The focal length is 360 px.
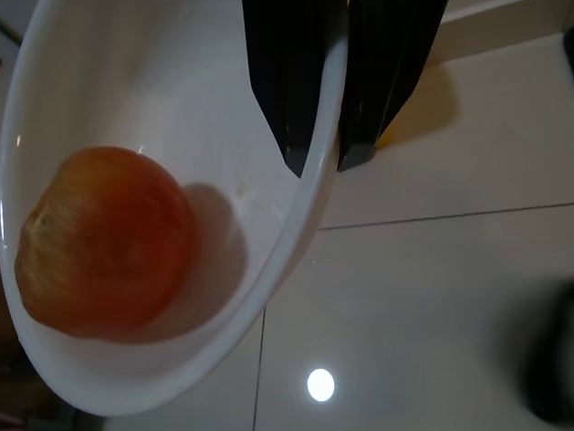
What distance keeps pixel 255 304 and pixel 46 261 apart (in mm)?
73

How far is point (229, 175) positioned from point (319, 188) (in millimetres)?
70

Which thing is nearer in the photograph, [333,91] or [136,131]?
[333,91]

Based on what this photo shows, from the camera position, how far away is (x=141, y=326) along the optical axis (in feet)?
0.403

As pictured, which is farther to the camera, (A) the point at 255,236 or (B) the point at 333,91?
(A) the point at 255,236

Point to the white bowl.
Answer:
(161, 369)

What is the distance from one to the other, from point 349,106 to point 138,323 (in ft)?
0.318

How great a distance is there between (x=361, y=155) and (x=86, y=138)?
0.148 metres

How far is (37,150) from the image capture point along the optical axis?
0.168 metres

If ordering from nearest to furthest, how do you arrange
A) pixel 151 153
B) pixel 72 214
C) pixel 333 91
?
pixel 333 91
pixel 72 214
pixel 151 153

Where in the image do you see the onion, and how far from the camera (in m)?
(103, 240), 0.110 m

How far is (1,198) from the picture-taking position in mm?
162

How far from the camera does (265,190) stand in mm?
121

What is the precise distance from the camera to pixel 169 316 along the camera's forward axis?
12.8 centimetres

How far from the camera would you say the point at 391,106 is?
0.072 metres

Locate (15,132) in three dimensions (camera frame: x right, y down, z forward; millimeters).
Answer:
(-124, -38, 164)

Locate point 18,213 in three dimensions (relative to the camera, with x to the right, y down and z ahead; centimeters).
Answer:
(-12.2, -0.1, 16.4)

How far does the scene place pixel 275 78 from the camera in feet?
0.220

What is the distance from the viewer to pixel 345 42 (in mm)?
65
